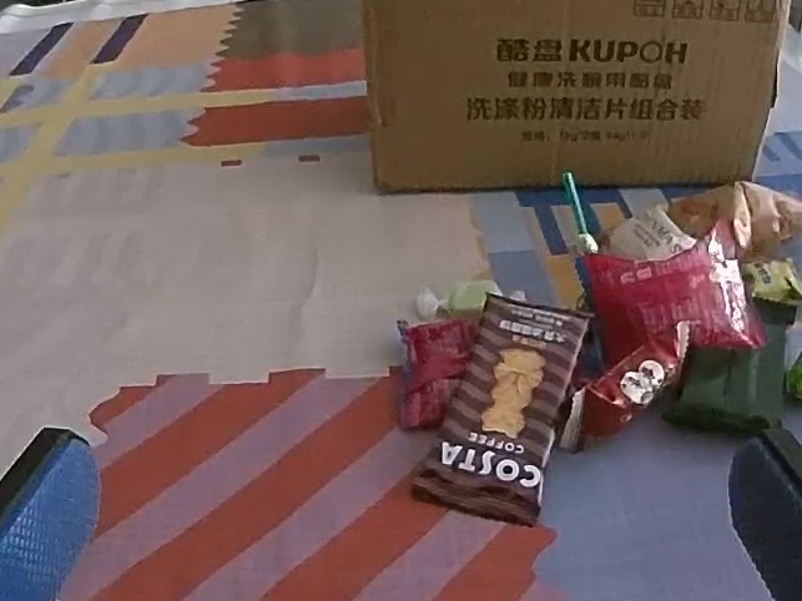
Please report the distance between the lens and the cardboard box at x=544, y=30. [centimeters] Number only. 37.8
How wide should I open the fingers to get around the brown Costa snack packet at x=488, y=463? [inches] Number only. 1.7
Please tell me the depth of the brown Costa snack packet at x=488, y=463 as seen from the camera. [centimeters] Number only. 26.5
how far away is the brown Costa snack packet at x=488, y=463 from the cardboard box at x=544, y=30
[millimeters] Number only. 218
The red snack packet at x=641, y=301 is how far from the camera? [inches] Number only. 11.7
